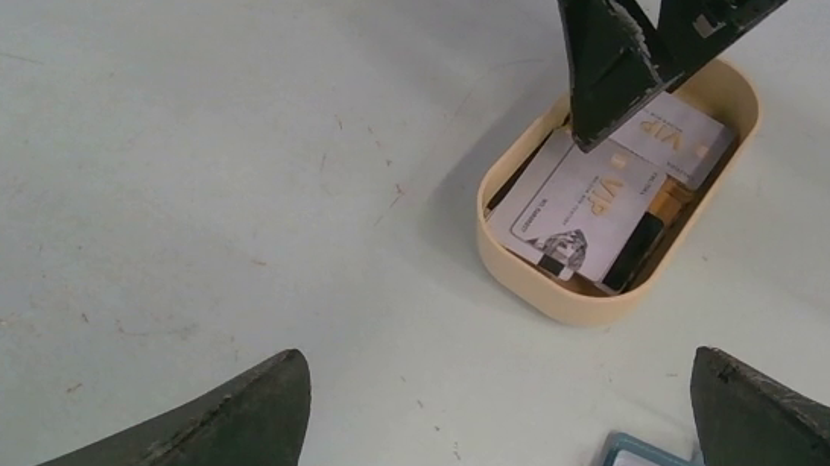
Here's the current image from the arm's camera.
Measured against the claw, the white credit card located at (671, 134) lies right.
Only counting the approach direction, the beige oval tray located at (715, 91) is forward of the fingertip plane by 0.253 m.
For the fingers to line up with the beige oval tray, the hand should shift 0.126 m to the right.
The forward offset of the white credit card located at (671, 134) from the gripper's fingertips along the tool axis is 0.232 m.
